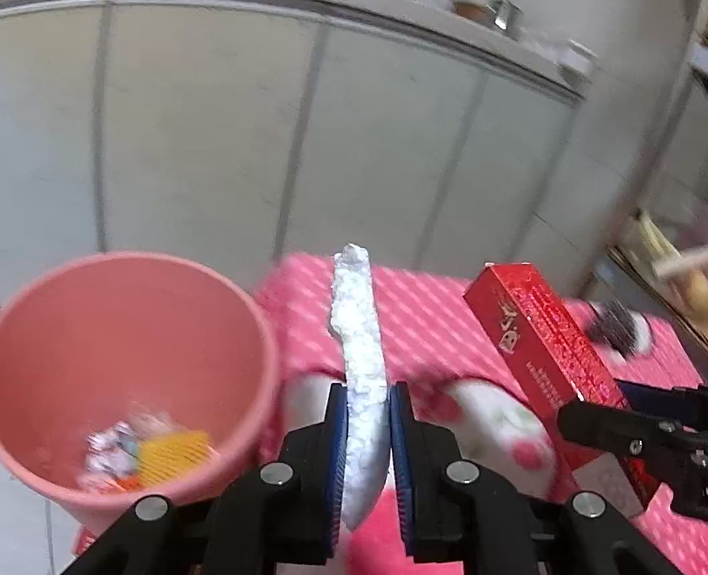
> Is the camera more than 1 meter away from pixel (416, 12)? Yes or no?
No
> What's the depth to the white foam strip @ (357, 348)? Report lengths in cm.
Estimated at 13.0 centimeters.
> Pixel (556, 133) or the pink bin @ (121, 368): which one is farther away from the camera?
Pixel (556, 133) is the more distant one.
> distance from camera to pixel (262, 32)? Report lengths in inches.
Somewhere near 24.1 inches.
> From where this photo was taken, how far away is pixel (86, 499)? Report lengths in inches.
6.1 inches from the camera.
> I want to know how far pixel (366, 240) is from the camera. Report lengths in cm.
Roughly 100.7 centimeters.
